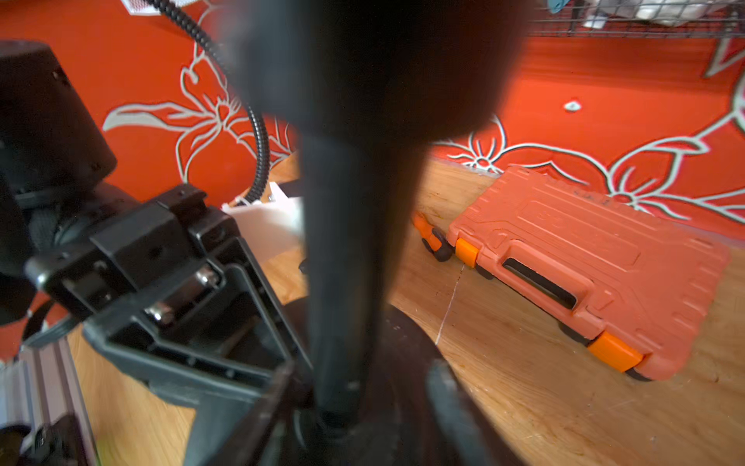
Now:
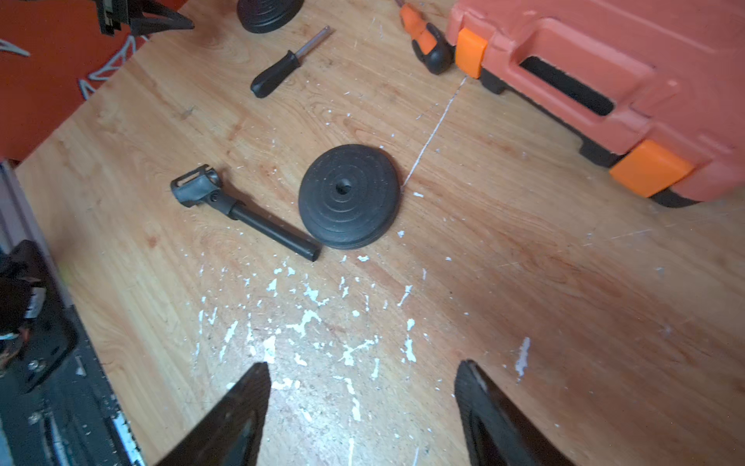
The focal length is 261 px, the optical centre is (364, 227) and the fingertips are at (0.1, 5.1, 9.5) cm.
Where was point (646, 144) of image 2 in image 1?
[606, 335]
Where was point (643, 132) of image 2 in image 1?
[601, 328]
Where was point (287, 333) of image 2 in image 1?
out of view
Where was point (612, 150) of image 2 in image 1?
[584, 335]
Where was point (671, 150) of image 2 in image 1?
[624, 342]
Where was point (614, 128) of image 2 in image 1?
[580, 322]
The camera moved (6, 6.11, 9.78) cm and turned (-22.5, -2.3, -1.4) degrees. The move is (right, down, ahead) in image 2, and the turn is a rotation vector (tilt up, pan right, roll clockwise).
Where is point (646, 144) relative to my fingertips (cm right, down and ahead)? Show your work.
Same point in image 1: (606, 335)
Lens distortion: small, but non-square pixels can throw off triangulation
Depth by eye ≈ 19.9 cm
Right of the camera ≈ 21.6 cm
Down from the camera ≈ -5.9 cm
From the fingertips = (right, down, depth) − fingertips = (21.6, -5.9, 19.9) − (0.1, 5.1, 9.5) = (21.5, -11.0, 10.4) cm
Between the fingers? no
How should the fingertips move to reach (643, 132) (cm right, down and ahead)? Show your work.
Same point in image 1: (601, 328)
Lens distortion: small, but non-square pixels can throw off triangulation
Depth by eye ≈ 19.6 cm
Right of the camera ≈ 21.1 cm
Down from the camera ≈ -6.7 cm
From the fingertips = (right, down, depth) − fingertips = (21.1, -6.7, 19.6) − (0.1, 5.1, 9.5) = (21.0, -11.8, 10.1) cm
Between the fingers? no
